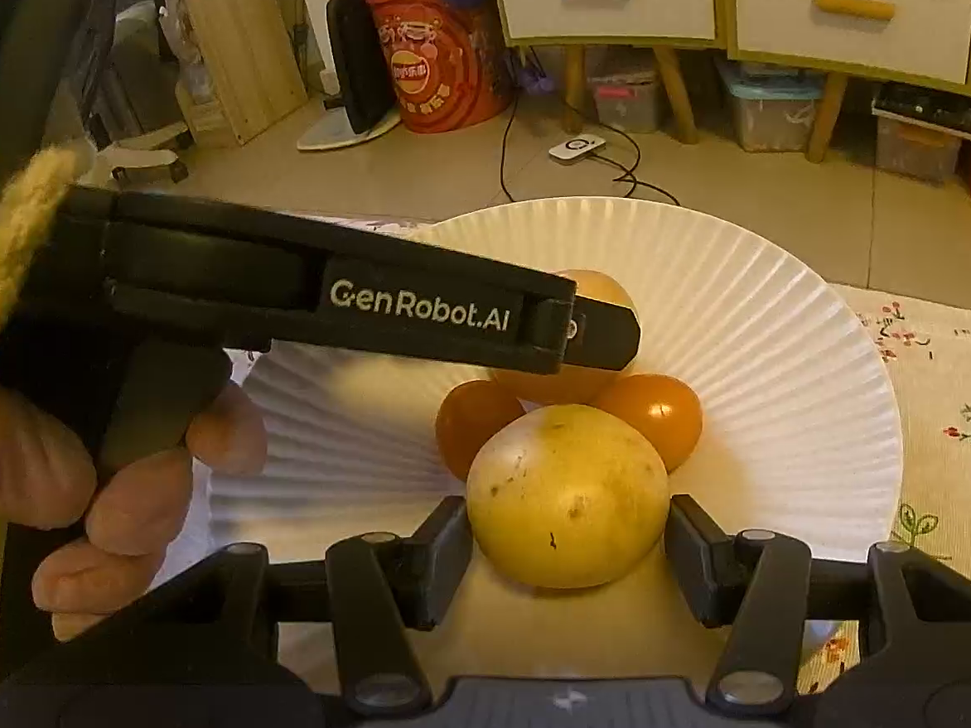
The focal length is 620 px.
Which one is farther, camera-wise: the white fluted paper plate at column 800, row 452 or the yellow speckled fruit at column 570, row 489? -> white fluted paper plate
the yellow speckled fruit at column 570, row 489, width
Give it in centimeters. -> 4.2
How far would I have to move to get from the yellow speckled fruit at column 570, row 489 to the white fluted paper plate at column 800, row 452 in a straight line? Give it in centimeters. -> 8.0
